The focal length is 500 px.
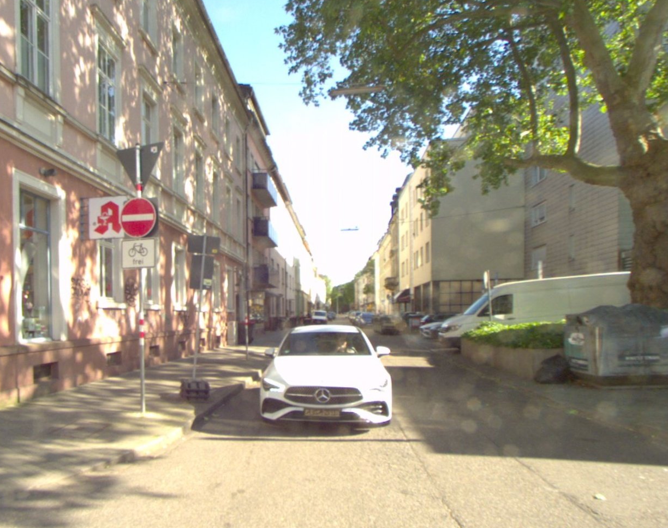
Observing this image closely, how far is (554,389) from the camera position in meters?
12.1

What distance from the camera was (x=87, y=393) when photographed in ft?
27.5

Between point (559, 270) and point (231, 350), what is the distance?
902 inches

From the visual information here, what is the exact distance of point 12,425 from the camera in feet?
19.2

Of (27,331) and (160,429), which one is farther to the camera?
(27,331)

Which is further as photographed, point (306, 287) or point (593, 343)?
point (306, 287)

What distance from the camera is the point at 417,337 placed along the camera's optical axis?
3621cm

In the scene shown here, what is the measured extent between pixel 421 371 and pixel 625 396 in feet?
20.8

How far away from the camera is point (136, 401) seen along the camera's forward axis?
8.17 metres

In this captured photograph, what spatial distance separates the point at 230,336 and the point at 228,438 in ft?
48.5

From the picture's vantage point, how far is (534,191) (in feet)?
129

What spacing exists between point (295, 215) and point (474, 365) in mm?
39010

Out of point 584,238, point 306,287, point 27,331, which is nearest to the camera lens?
point 27,331

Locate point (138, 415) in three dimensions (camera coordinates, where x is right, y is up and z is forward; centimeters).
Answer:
(-306, -236, 714)

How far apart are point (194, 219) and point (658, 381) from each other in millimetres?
12961

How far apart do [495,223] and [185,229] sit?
28.7 metres

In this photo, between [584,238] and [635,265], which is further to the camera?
[584,238]

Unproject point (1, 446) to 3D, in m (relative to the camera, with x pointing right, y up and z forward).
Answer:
(-3.93, -2.14, 4.93)

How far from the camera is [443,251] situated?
39.8 m

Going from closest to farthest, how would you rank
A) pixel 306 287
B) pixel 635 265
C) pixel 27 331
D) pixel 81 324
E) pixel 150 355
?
pixel 27 331
pixel 81 324
pixel 150 355
pixel 635 265
pixel 306 287

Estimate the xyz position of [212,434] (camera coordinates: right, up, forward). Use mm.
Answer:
(-1866, -2615, 7219)

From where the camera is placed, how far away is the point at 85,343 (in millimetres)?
8838

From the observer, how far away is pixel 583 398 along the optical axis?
11.8m
